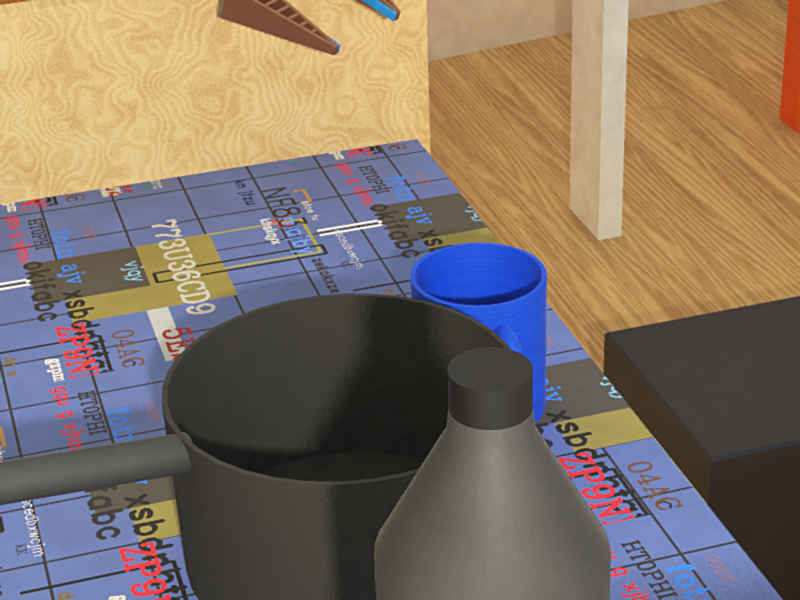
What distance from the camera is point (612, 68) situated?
3024 mm

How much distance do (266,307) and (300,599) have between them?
19.8 centimetres

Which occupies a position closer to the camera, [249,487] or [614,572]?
[249,487]

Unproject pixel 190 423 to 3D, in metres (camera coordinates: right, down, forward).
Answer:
(-0.122, 0.072, 1.048)

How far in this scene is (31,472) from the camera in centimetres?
91.0

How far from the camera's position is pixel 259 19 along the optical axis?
4.394 feet

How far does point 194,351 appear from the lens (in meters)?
1.041

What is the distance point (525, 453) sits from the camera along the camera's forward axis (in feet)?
2.082

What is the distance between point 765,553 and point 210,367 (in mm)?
1339

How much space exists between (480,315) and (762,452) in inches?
44.73

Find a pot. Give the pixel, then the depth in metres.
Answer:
(287, 422), 1.116 metres

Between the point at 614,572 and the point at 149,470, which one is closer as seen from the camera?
the point at 149,470

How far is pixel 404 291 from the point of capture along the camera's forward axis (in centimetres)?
132.5

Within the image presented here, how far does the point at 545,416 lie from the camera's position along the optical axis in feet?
3.846

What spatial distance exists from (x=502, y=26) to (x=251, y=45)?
101.19 inches

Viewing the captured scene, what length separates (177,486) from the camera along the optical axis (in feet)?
3.249

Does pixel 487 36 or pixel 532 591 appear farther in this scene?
pixel 487 36

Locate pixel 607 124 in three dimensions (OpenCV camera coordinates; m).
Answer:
(0.354, -0.299, 3.072)
